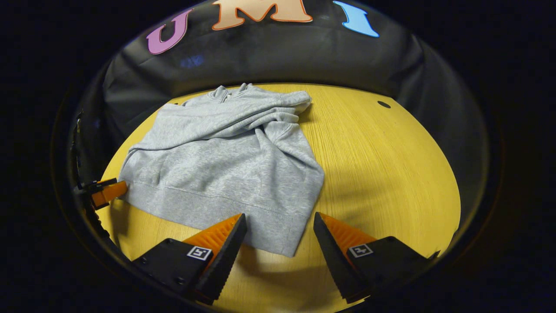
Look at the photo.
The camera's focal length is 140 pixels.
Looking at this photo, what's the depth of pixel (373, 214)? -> 13.7 centimeters
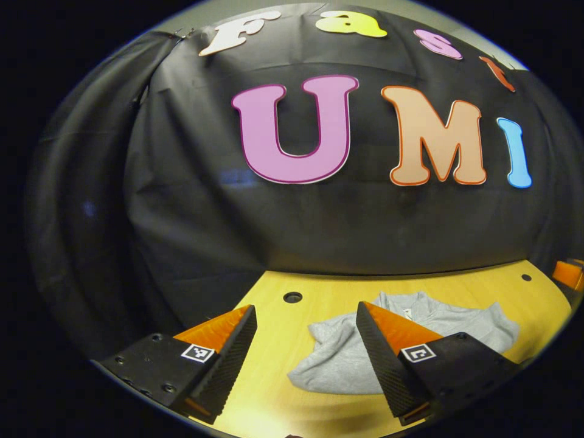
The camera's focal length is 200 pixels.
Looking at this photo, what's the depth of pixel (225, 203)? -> 52.8 centimeters
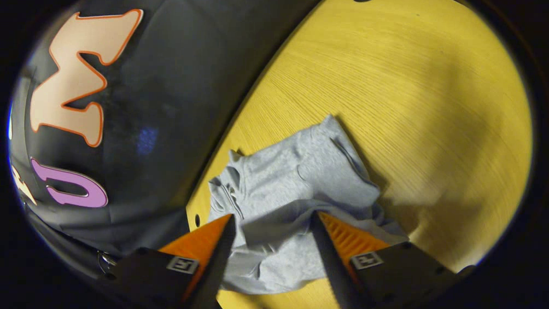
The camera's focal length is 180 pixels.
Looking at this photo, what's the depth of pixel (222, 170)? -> 43.6 centimeters
